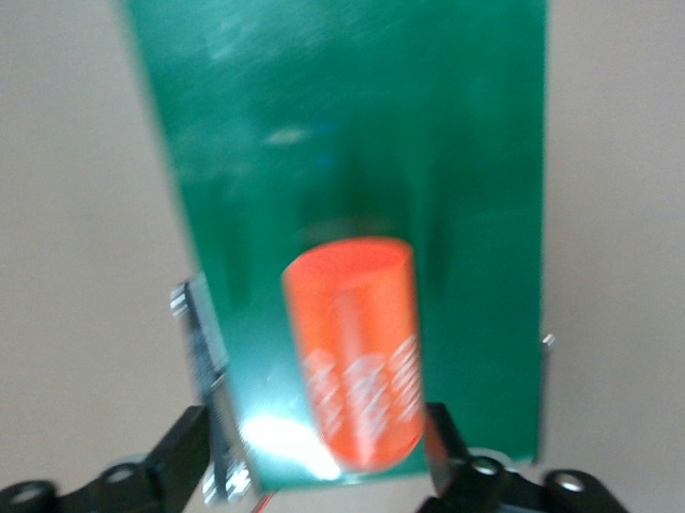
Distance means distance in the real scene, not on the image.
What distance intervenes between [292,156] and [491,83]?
0.079 meters

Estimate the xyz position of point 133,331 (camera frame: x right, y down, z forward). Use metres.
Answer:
(-0.138, 0.046, 0.268)

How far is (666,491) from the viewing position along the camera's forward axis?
0.318 m

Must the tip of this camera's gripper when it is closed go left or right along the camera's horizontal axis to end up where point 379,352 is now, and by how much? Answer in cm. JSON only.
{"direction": "right", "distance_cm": 2.2}

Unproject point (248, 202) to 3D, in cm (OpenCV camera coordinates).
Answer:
(-4.0, -2.4, 16.9)

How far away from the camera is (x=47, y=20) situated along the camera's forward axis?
0.208 m

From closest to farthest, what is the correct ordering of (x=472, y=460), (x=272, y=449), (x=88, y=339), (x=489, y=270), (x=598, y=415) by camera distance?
(x=472, y=460)
(x=489, y=270)
(x=272, y=449)
(x=88, y=339)
(x=598, y=415)

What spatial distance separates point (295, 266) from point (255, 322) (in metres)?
0.050

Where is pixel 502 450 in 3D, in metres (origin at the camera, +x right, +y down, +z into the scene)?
(0.083, 0.101, 0.219)

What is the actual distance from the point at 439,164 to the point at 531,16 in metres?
0.058

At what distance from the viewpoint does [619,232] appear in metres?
0.247

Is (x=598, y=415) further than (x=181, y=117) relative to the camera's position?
Yes

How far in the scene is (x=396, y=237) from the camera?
17.4cm

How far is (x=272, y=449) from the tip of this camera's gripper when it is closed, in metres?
0.069

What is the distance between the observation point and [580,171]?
0.235 m

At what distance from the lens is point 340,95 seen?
0.155 m

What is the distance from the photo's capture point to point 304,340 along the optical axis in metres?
0.152

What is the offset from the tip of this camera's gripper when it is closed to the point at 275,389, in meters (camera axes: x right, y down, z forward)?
(-0.024, 0.000, 0.038)

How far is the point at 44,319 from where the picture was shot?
0.264 metres

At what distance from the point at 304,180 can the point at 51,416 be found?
0.269 metres

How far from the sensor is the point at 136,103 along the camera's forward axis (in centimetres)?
22.1

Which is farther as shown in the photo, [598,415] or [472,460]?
[598,415]

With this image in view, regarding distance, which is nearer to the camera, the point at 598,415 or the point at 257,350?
the point at 257,350

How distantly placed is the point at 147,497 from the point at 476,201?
146 mm

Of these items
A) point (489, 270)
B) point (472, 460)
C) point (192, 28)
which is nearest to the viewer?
point (472, 460)

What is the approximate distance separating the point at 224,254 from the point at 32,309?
174 mm

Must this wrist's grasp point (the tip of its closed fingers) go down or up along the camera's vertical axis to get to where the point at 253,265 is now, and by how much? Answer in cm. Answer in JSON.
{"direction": "up", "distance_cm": 6.0}
